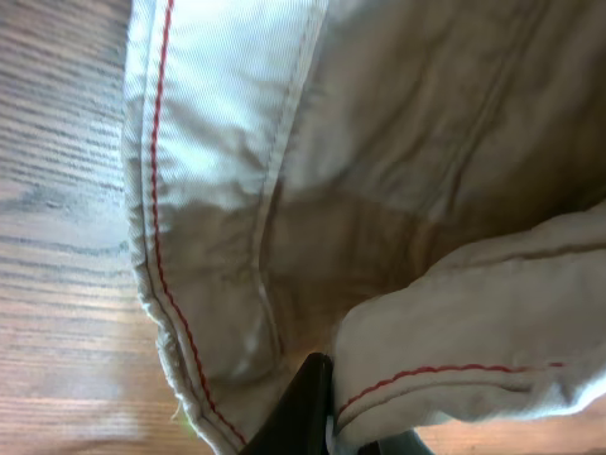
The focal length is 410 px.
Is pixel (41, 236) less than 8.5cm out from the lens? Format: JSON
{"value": false}
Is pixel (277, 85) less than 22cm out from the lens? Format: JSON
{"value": true}
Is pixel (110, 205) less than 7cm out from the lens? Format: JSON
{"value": false}
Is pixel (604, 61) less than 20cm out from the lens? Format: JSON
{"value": true}
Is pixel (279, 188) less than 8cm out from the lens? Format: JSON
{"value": false}
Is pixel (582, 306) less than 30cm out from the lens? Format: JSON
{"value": true}
